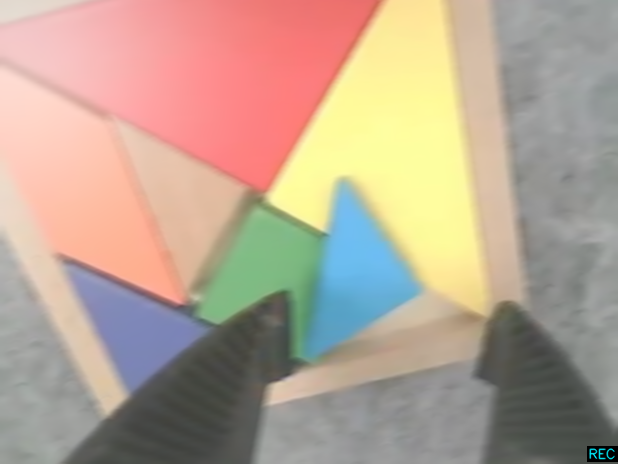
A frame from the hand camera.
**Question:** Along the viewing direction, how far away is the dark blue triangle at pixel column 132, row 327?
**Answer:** 15.3 cm, roughly.

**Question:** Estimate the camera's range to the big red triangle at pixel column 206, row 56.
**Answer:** 12.4 cm, roughly.

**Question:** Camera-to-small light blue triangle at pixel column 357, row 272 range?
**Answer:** I'd say 14.5 cm.

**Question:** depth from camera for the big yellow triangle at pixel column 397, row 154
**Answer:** The big yellow triangle at pixel column 397, row 154 sits about 13.5 cm away.

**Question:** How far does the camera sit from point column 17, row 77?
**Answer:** Point column 17, row 77 sits about 12.3 cm away.

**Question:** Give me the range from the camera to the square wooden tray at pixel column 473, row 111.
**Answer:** It's 13.3 cm away.

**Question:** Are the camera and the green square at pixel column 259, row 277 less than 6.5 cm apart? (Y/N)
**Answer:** N

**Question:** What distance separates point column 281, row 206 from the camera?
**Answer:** Approximately 13.9 cm.

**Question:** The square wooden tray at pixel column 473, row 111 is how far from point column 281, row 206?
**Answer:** It's about 5.2 cm.

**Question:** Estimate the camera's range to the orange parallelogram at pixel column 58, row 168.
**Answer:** About 13.3 cm from the camera.

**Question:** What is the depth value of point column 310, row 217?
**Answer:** Roughly 14.0 cm.

